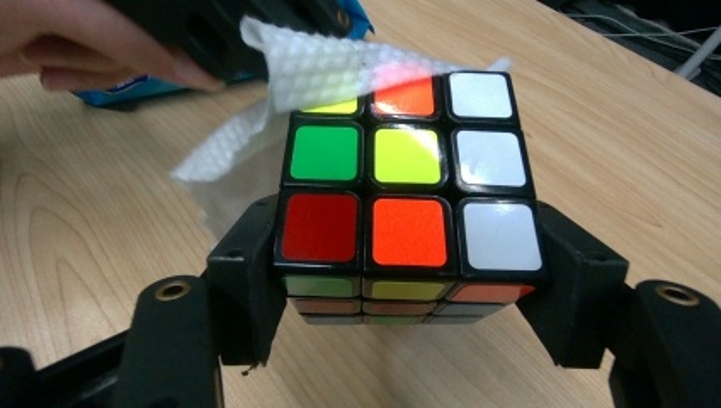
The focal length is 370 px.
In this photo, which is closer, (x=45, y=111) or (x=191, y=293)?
(x=191, y=293)

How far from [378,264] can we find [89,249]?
0.19 metres

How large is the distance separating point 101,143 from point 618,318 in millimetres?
269

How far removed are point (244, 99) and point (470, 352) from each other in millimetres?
217

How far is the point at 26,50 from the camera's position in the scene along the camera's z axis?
0.13m

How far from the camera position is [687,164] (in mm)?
269

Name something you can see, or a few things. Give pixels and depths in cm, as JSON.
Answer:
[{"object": "white embossed tissue", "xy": [315, 65], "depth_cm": 9.1}, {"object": "scrambled puzzle cube", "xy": [408, 187], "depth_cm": 7.1}]

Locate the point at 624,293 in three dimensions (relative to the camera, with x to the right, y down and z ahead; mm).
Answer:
(45, 15, 62)

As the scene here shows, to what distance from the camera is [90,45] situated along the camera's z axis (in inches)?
4.30

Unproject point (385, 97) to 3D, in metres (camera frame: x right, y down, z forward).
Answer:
(0.006, -0.024, 0.083)

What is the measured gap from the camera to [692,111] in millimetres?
308

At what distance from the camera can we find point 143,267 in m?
0.18

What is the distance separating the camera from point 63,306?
0.557ft

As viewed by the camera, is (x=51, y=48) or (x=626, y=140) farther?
(x=626, y=140)

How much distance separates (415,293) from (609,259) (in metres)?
0.03

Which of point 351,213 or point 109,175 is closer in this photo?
point 351,213

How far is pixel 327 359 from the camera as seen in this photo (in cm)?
16.8

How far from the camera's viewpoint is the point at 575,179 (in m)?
0.25
